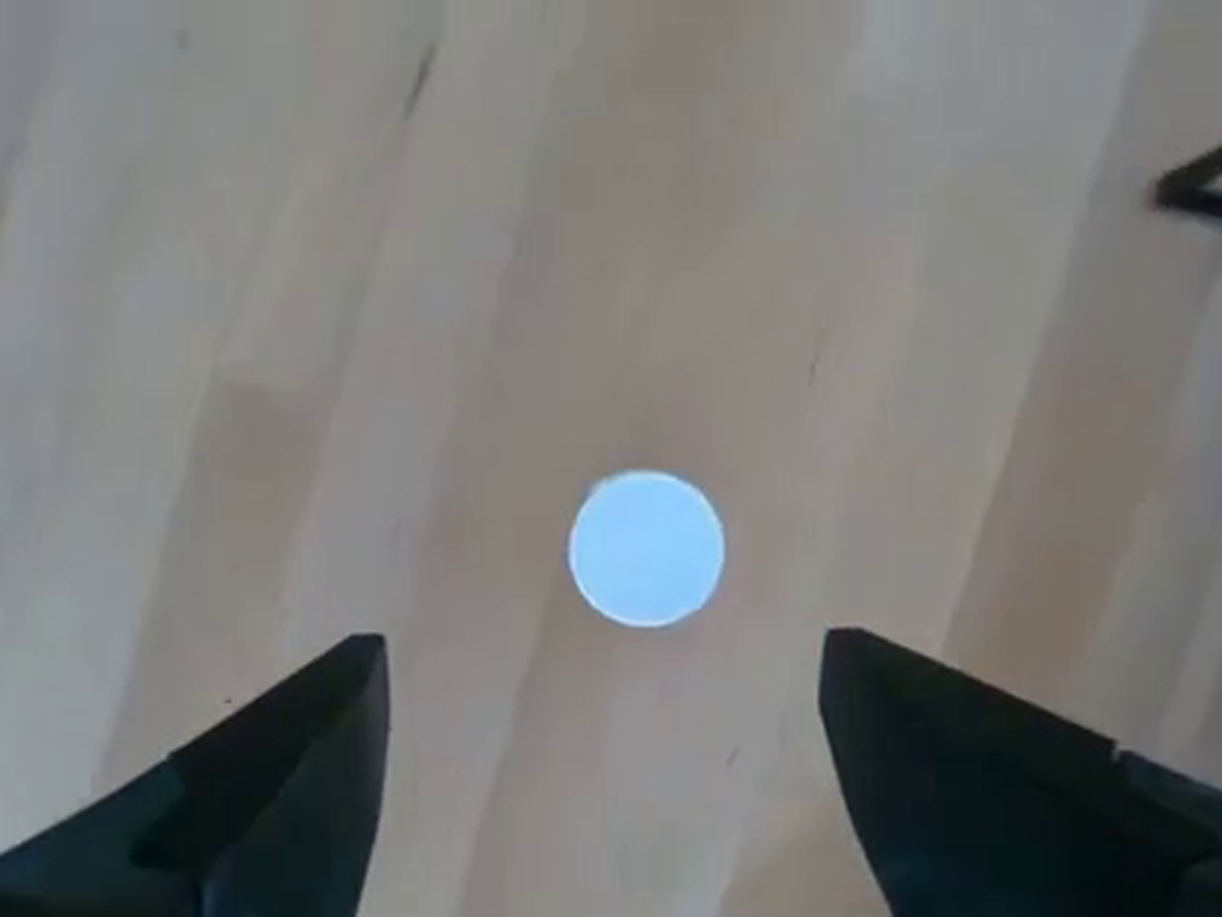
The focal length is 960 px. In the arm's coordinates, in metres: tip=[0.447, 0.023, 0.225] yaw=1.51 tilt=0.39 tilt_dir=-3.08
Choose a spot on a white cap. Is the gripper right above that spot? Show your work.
White cap: pixel (646, 549)
Where the gripper would land: (569, 591)
Offset right in the picture ≈ 0.022 m
Offset up in the picture ≈ 0.015 m
Picture right, in the arm's axes = (cos(yaw), sin(yaw)) = (cos(1.51), sin(1.51)) = (0.061, 0.998)
Picture up, in the arm's axes = (-sin(yaw), cos(yaw)) = (-0.998, 0.061)
Move = offset right × picture right + offset up × picture up = 0.022 × (0.061, 0.998) + 0.015 × (-0.998, 0.061) = (-0.014, 0.023) m
Target = tip + move = (0.447, 0.023) + (-0.014, 0.023) = (0.433, 0.046) m
Distance to move = √((-0.014)² + 0.023²) = 0.027 m
Lined up (within 0.02 m)? 0.027 ≥ 0.02, so no
